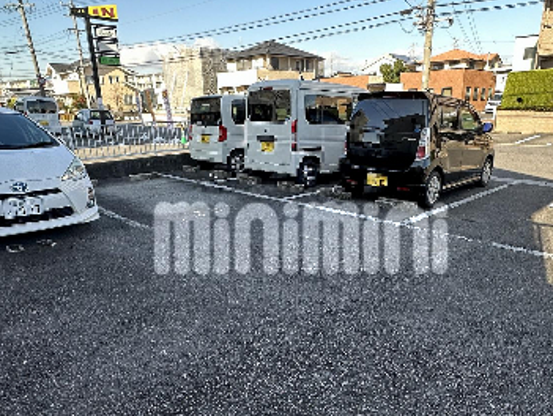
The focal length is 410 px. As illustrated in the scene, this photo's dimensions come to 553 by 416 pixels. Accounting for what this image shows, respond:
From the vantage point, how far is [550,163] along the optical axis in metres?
11.3

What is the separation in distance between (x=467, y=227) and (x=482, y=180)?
3.12 meters

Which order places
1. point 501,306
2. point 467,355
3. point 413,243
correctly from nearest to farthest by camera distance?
point 467,355, point 501,306, point 413,243

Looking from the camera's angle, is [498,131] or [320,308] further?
[498,131]

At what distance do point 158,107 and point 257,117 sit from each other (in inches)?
1869

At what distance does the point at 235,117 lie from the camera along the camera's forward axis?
32.4 ft

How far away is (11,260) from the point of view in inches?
179

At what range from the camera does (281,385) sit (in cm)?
245

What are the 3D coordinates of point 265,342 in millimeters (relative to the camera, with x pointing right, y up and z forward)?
(-70, -1003, 2932)

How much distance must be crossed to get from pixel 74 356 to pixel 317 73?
51.7m

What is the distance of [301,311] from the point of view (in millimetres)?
3381

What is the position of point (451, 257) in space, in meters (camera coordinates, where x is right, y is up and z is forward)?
(2.02, -0.58, 4.49)

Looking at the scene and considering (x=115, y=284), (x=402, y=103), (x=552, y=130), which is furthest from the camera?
(x=552, y=130)

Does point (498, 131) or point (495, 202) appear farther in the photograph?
point (498, 131)

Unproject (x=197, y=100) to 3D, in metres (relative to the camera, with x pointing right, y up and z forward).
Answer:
(-1.87, 2.58, 10.28)

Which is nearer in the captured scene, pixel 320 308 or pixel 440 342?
pixel 440 342

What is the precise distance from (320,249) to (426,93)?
3139mm

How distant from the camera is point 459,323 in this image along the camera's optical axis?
311 cm

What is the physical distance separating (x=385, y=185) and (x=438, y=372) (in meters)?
4.27

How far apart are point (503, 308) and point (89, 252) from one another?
14.4 ft

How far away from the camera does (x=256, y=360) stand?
2.72 metres

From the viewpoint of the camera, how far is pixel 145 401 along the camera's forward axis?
7.73 ft

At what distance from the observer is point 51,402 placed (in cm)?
236
